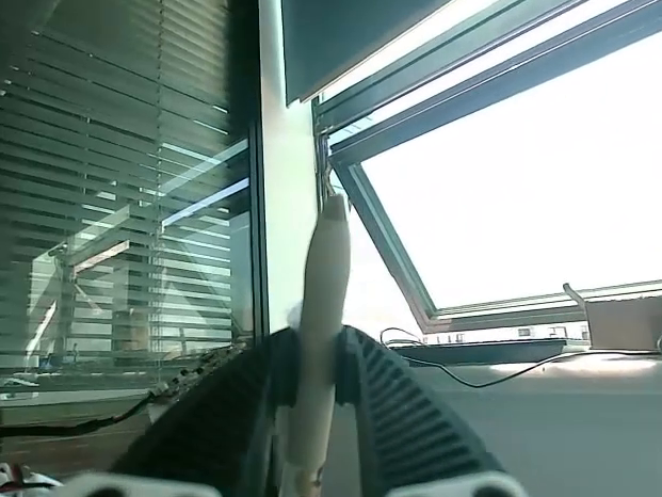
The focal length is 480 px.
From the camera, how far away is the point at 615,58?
677 mm

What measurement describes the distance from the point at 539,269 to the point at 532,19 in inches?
17.31

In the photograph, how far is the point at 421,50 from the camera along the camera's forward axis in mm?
873

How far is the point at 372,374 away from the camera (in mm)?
106

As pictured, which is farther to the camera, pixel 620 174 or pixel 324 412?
pixel 620 174

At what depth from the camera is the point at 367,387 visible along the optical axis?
0.333 feet

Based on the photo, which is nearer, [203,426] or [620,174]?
[203,426]

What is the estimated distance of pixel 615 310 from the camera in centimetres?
45.8

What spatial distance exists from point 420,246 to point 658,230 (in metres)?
0.457

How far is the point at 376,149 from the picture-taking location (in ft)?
3.223

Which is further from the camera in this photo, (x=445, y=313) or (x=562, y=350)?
(x=445, y=313)

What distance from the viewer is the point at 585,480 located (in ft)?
1.525

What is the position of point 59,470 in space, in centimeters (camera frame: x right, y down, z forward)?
(-35.4, 29.0, 63.8)

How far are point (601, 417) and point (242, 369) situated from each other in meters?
0.467

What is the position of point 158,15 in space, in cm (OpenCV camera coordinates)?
(-31.0, -41.8, 87.5)

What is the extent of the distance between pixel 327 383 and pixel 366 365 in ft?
0.057

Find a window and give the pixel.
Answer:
[525,185]

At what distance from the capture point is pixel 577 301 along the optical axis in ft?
2.695
